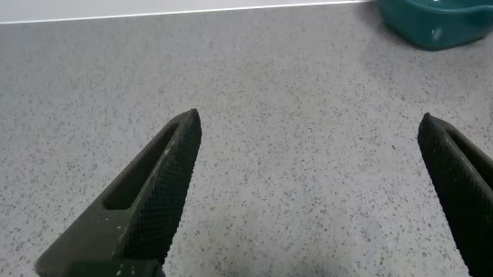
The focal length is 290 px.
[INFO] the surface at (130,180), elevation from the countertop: 18.8 cm.
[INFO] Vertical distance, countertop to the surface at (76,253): 19.5 cm.
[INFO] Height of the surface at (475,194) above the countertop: 18.2 cm.
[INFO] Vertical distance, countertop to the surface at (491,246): 18.0 cm.
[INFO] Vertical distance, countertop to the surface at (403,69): 0.0 cm.
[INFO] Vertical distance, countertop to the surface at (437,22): 5.9 cm.
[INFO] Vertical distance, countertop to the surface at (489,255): 17.7 cm.
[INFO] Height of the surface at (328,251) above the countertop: 0.0 cm.
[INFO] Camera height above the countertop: 25.8 cm.
